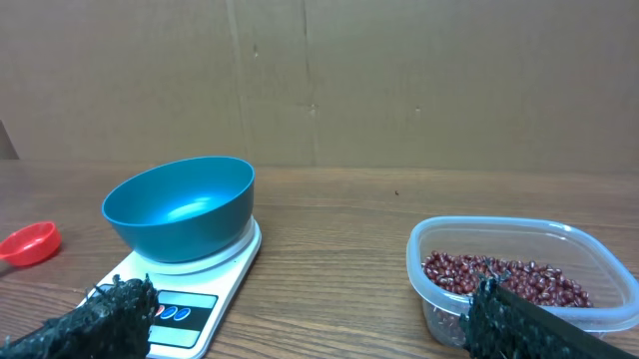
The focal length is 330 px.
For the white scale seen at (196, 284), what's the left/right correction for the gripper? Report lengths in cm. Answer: Centering the tool tip on the white scale seen at (196, 284) calls for a sideways translation of 12.7cm to the left.
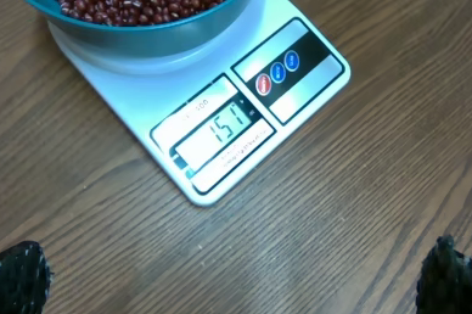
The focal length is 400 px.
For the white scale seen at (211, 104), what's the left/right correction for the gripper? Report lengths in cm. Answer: Centering the tool tip on the white scale seen at (211, 104) calls for a sideways translation of 2.1cm to the left.
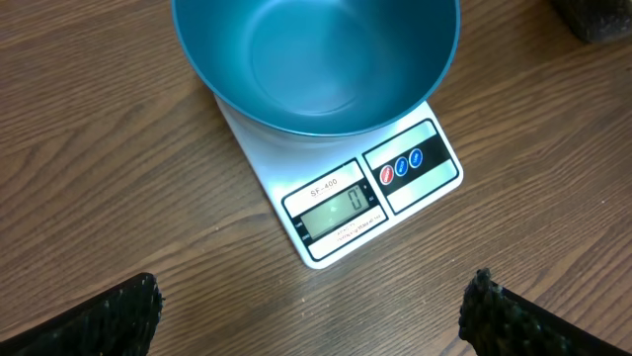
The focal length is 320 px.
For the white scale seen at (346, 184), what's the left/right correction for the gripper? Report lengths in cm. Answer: Centering the tool tip on the white scale seen at (346, 184) calls for a sideways translation of 2.3cm to the right.
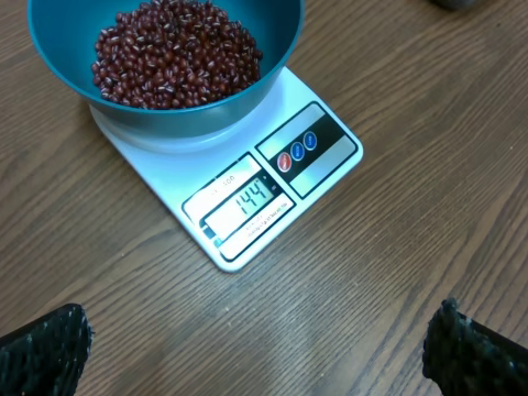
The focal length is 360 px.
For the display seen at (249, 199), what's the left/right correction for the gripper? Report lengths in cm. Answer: Centering the tool tip on the display seen at (249, 199) calls for a sideways translation of 1.2cm to the left.
